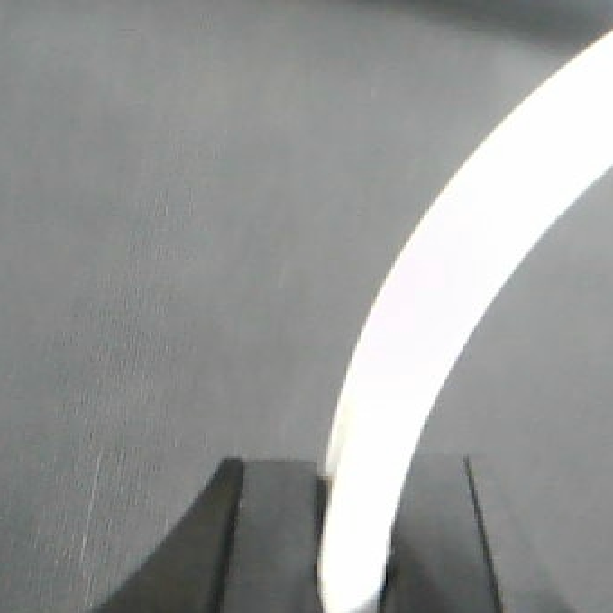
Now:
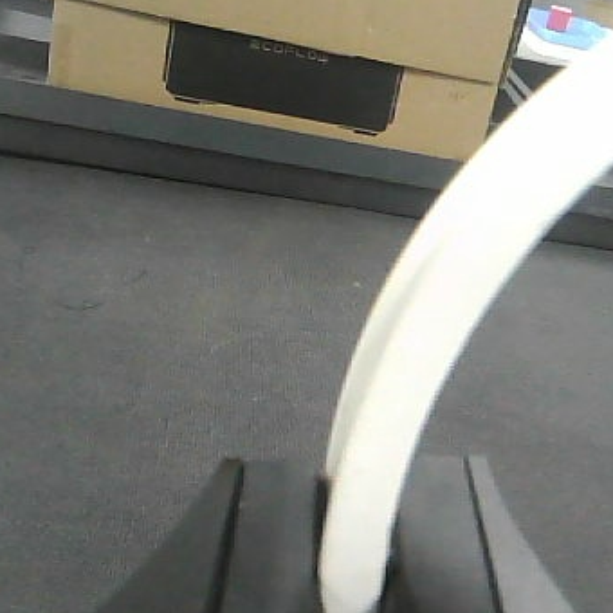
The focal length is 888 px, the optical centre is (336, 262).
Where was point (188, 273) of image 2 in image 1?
[190, 56]
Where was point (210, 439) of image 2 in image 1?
[209, 242]
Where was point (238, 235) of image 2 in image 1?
[248, 17]
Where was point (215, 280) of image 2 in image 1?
[220, 66]
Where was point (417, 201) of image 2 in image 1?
out of view
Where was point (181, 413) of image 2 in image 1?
[178, 212]
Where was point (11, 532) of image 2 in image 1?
out of view
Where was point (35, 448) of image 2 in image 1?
[17, 238]
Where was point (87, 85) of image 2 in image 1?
out of view
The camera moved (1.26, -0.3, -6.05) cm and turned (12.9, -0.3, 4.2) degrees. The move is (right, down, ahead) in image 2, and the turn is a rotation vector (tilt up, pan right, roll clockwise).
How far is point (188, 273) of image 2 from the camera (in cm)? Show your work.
Same point in image 1: (190, 56)
Lens distortion: small
With the camera's turn undone = (190, 56) rotated by (-12.9, 0.3, -4.2) degrees = (191, 270)
Shift in x = 191 − 188 = 3 px, too small to triangulate
Depth by eye ≈ 77.7 cm
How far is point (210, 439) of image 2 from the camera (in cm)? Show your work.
Same point in image 1: (209, 242)
Lens distortion: small
With the camera's turn undone = (209, 242) rotated by (-12.9, 0.3, -4.2) degrees = (217, 454)
Shift in y = 454 − 439 = 15 px
Pixels from centre = 454 − 262 = 192 px
Depth = (focal length × move down − pixels from centre × move ahead) / shift = (888 × (-0.3) − 192 × (-6.05)) / 15 = (-266.4 − (-1161.6)) / 15 = 895.2 / 15 = 59.7 cm
